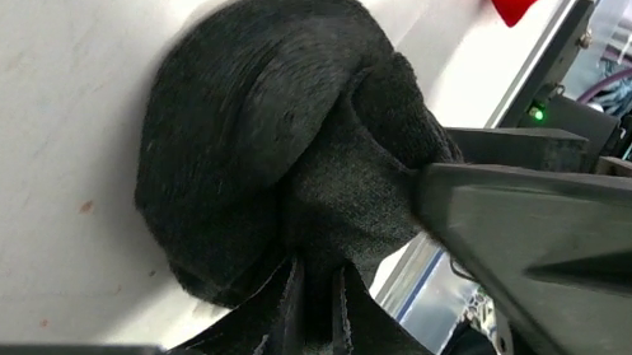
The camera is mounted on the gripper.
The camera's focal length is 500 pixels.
the black sock_width	3 in.
depth at the black sock	4 in.
